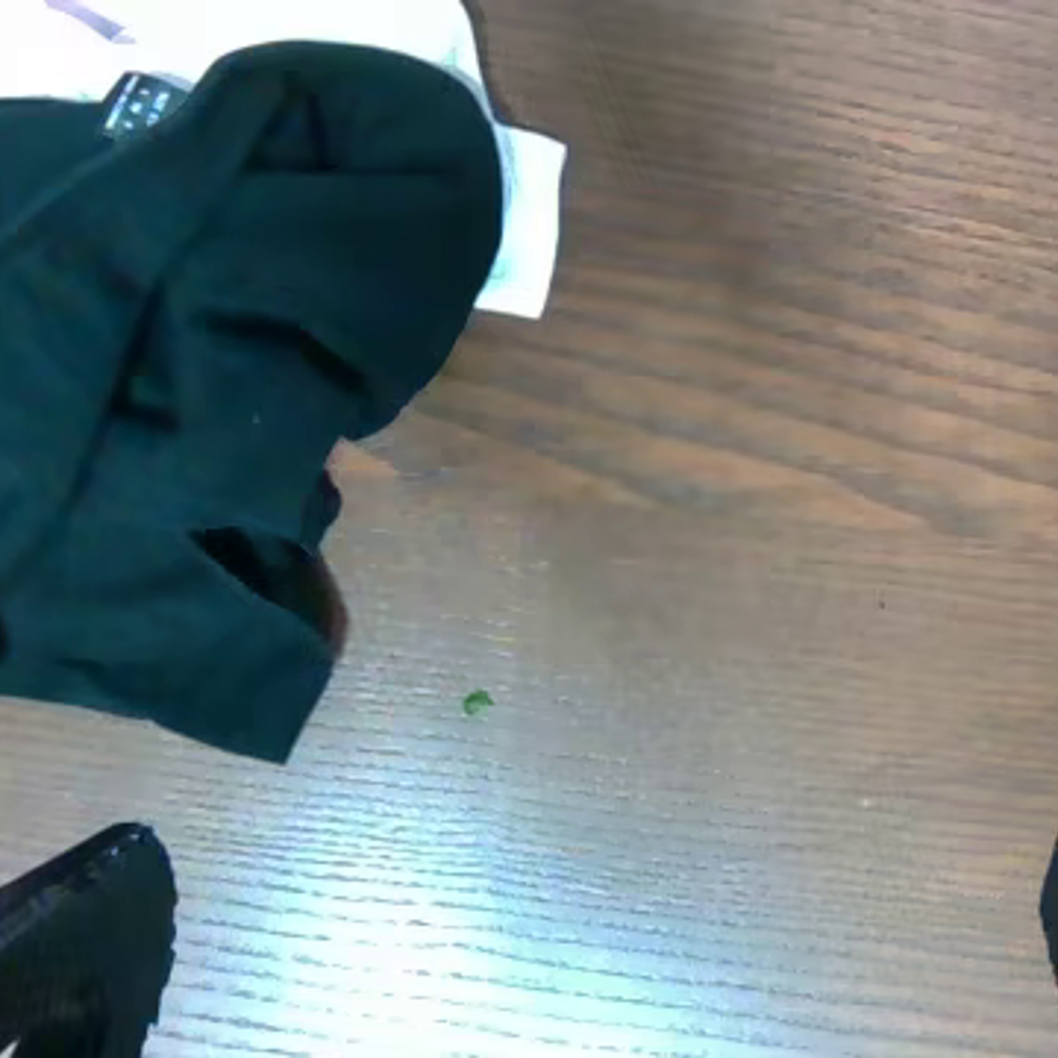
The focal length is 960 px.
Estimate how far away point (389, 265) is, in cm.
24.8
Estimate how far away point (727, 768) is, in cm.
28.3
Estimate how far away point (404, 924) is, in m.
0.273
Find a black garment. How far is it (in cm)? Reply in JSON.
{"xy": [30, 339], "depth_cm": 22.1}
